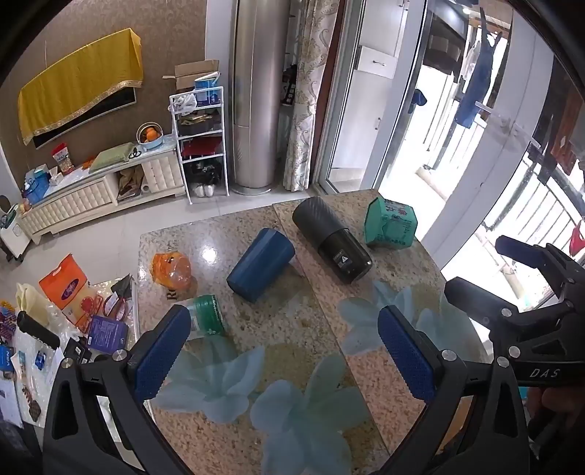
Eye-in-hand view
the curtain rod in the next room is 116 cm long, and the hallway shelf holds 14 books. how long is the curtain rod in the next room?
the curtain rod is 116 cm long.
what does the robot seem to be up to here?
sorting or picking up tabletop objects
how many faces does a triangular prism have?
five faces
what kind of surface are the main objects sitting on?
they're on a grey-brown tabletop with a faded blue-green floral pattern.
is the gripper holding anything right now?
no, it doesn't look like the gripper is holding anything.
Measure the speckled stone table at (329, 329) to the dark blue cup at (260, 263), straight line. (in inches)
6.5 in
